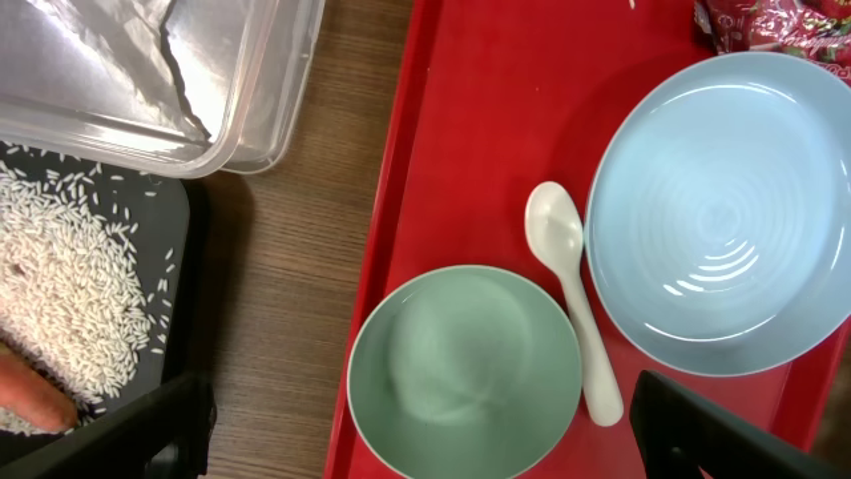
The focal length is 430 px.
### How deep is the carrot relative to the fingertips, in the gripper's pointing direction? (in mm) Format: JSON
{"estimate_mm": 97}

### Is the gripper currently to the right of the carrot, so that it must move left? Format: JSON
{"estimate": true}

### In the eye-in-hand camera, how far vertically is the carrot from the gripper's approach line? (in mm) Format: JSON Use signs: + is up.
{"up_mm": -106}

